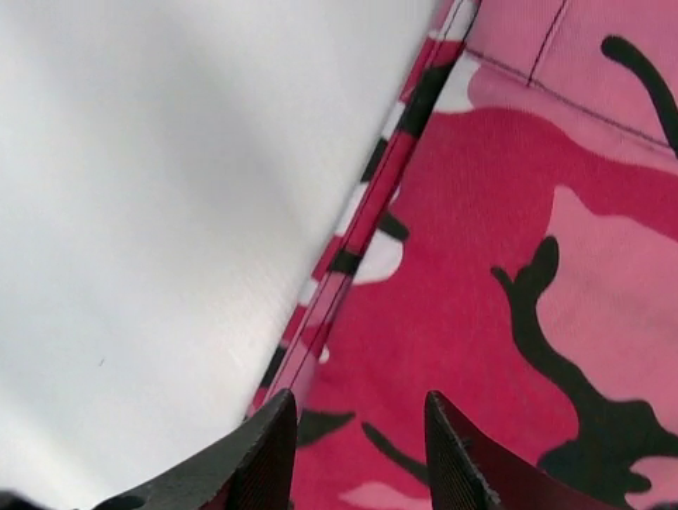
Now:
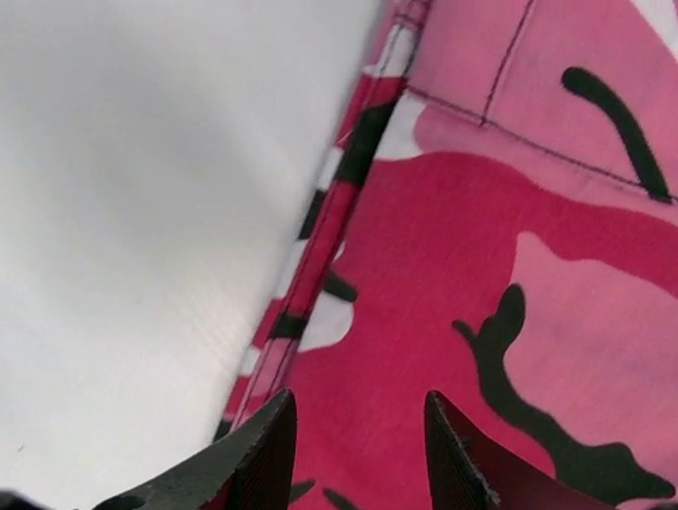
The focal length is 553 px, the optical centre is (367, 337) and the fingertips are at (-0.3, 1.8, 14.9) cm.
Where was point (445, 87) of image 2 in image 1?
[498, 49]
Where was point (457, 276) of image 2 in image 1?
[498, 224]
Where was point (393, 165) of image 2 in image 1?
[448, 118]
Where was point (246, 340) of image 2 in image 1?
[307, 271]
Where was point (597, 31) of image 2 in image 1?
[634, 5]
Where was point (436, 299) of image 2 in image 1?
[478, 244]
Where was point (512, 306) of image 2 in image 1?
[547, 256]
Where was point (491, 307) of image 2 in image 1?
[527, 256]
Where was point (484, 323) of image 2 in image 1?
[520, 271]
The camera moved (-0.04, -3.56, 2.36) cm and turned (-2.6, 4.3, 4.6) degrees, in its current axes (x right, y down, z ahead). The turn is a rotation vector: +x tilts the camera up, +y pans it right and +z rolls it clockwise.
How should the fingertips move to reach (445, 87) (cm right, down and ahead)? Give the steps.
Match in image 1: (498, 49)
Lens distortion: small
Corrected for the turn = (498, 49) rotated by (2.6, -4.3, -4.6) degrees = (433, 12)
Disparity in y = 12 - 87 = -75 px
Pixels from centre = 12 - 337 = -325 px
Depth = (focal length · move down - pixels from centre · move ahead) / disparity = (553 · (-3.56) - (-325) · 2.36) / (-75) = (-1968.68 - (-767)) / (-75) = -1201.68 / (-75) = 16.0 cm
Right of the camera = (x - centre x) · depth / focal length = (445 - 367) · 16.0 / 553 = 2.3 cm
Down from the camera = (y - centre y) · depth / focal length = (87 - 337) · 16.0 / 553 = -7.2 cm
Offset = (right, down, depth) - fingertips = (2.3, -7.2, 16.0) - (-0.3, 1.8, 14.9) = (2.6, -9.0, 1.1) cm
Between the fingers? no
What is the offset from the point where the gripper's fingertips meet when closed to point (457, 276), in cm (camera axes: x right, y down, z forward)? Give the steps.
Match in image 1: (498, 224)
Lens distortion: small
Corrected for the turn = (498, 224) rotated by (2.6, -4.3, -4.6) degrees = (446, 191)
Disparity in y = 191 - 276 = -85 px
Pixels from centre = 191 - 337 = -146 px
Depth = (focal length · move down - pixels from centre · move ahead) / disparity = (553 · (-3.56) - (-146) · 2.36) / (-85) = (-1968.68 - (-344.56)) / (-85) = -1624.12 / (-85) = 19.1 cm
Right of the camera = (x - centre x) · depth / focal length = (457 - 367) · 19.1 / 553 = 3.1 cm
Down from the camera = (y - centre y) · depth / focal length = (276 - 337) · 19.1 / 553 = -2.1 cm
Offset = (right, down, depth) - fingertips = (3.1, -2.1, 19.1) - (-0.3, 1.8, 14.9) = (3.4, -3.9, 4.2) cm
Between the fingers? no
